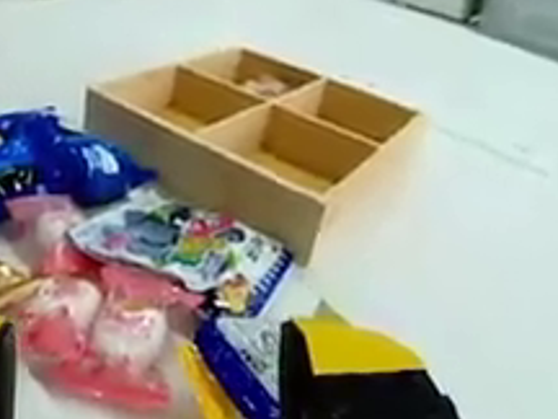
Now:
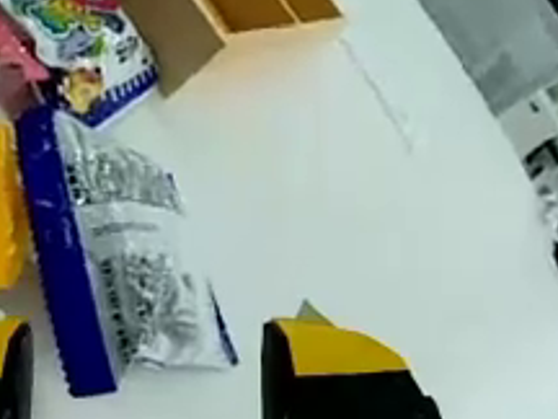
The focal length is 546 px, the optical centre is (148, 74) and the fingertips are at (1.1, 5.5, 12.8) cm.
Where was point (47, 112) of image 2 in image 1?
[212, 323]
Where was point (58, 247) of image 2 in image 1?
[260, 409]
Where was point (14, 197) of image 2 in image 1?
[213, 390]
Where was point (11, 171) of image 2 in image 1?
[204, 374]
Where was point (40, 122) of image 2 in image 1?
[211, 332]
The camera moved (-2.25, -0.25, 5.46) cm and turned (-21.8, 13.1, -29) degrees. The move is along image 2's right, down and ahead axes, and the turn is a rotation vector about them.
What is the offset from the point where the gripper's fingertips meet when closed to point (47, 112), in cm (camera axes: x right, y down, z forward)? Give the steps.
Same point in image 1: (212, 323)
Lens distortion: too large to triangulate
Estimated depth ~ 16.6 cm
Right of the camera = (x - centre x) * depth / focal length = (47 - 148) * 16.6 / 546 = -3.1 cm
Down from the camera = (y - centre y) * depth / focal length = (112 - 74) * 16.6 / 546 = 1.2 cm
Offset = (right, down, depth) - fingertips = (-3.1, 1.2, 16.6) - (1.1, 5.5, 12.8) = (-4.2, -4.3, 3.8) cm
Would closing now pinch that exact spot? no
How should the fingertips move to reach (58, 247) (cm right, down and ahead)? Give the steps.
Same point in image 1: (260, 409)
Lens distortion: too large to triangulate
Estimated depth ~ 14.3 cm
Right of the camera ~ -2.5 cm
Down from the camera ~ 4.7 cm
Offset = (right, down, depth) - fingertips = (-2.5, 4.7, 14.3) - (1.1, 5.5, 12.8) = (-3.6, -0.8, 1.5) cm
Would closing now pinch that exact spot? no
